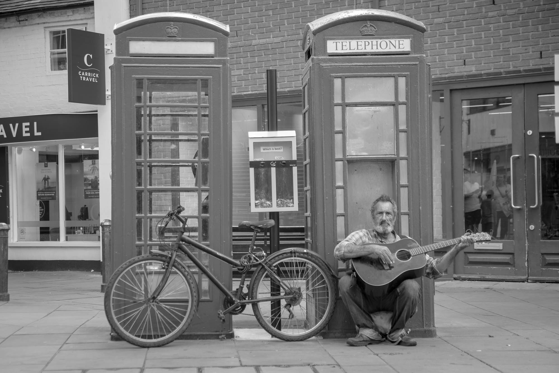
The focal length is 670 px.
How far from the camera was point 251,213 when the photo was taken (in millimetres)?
11047

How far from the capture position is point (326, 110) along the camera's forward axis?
595 centimetres

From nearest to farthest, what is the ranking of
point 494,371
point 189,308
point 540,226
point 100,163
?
1. point 494,371
2. point 189,308
3. point 540,226
4. point 100,163

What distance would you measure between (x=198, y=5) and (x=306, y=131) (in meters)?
5.74

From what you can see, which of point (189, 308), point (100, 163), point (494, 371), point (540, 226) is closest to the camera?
point (494, 371)

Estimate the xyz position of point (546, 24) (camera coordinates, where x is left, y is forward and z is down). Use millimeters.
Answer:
(-3853, 9609, -2337)

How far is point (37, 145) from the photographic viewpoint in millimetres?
12805

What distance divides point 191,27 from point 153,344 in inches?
108

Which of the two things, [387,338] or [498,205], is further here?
[498,205]

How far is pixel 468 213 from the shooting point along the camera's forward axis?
10125 millimetres

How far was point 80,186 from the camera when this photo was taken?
42.0 feet

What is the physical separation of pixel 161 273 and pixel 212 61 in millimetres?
1895

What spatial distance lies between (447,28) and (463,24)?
0.81 ft

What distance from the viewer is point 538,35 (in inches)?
379

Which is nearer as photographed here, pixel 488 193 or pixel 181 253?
pixel 181 253

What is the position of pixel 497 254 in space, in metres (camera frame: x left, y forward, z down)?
(-3.24, 9.89, 1.01)

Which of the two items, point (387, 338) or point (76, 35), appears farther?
point (76, 35)

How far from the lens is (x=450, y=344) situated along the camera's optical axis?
5.57m

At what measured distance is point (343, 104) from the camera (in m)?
5.97

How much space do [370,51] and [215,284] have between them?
247 cm

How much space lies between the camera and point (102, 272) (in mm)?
9641

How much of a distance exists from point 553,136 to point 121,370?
7.38m

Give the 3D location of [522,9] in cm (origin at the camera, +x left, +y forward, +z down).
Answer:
(-355, 972, -258)
